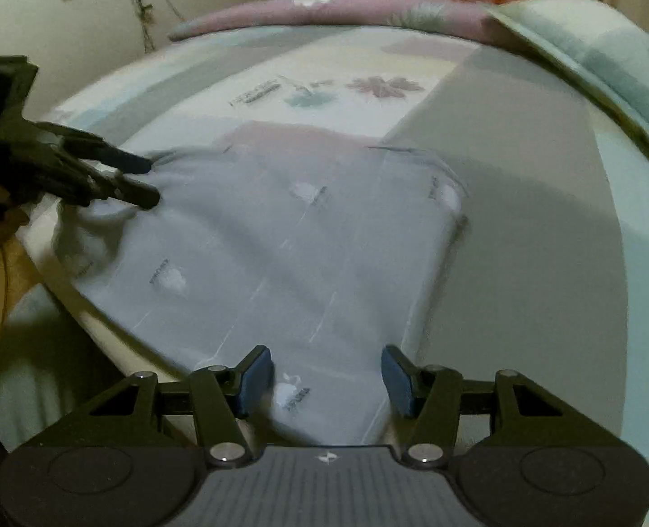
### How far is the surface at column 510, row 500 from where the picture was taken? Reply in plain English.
I'd estimate 3.8 cm.

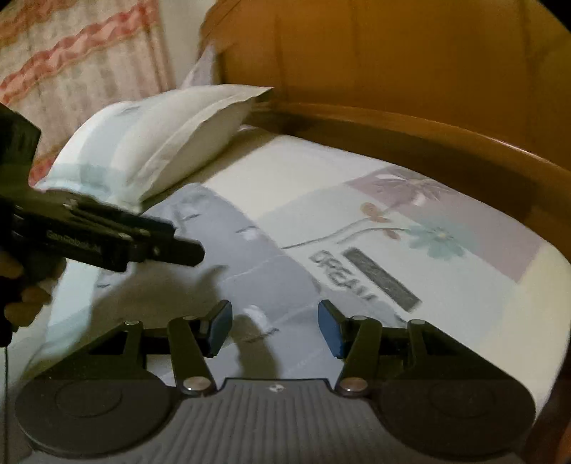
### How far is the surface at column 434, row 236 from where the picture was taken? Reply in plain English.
I'd estimate 20.1 cm.

